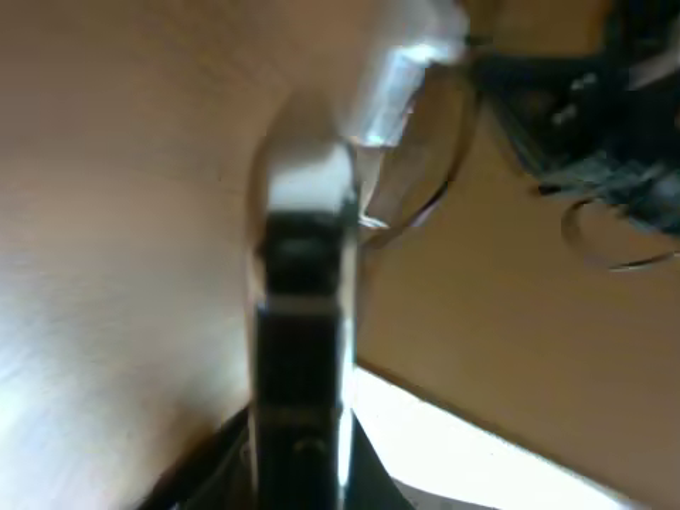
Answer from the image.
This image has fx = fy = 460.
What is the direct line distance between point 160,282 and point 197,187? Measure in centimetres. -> ~5.9 cm
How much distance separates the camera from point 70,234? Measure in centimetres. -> ~18.9 cm
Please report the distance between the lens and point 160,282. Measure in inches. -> ~10.3 in
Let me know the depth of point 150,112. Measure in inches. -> ~8.2 in
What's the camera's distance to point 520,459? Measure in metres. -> ~0.878 m
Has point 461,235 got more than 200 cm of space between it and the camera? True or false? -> false
